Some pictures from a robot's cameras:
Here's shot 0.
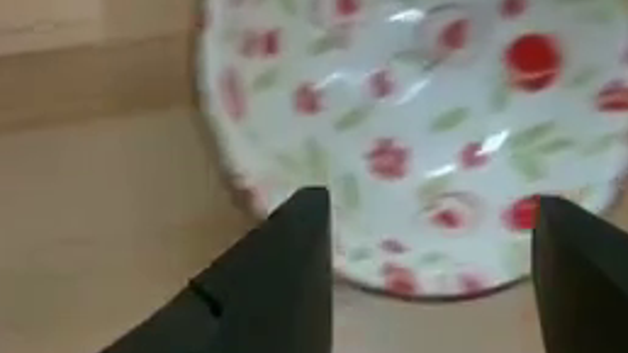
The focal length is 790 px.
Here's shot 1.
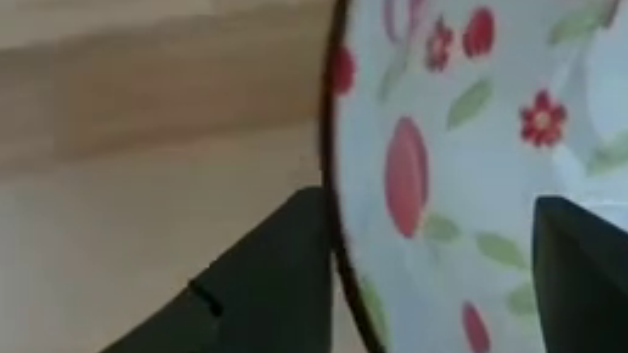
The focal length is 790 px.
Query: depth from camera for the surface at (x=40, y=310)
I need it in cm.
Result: 14.6
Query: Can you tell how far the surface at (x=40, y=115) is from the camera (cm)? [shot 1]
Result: 13.8
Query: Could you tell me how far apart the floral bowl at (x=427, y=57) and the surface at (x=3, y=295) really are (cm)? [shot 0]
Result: 13.0
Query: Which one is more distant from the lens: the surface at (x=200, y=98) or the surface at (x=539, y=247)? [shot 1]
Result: surface at (x=200, y=98)
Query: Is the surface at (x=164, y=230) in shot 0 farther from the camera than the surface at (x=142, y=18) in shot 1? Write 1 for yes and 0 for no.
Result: 1
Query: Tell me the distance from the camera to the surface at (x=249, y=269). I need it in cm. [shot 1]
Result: 8.2
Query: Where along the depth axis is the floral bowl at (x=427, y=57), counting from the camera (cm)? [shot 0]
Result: 22.0
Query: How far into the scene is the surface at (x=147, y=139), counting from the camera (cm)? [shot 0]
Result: 22.6
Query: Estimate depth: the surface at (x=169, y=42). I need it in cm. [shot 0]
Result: 22.9
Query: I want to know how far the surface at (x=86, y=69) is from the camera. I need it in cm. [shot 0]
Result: 22.3
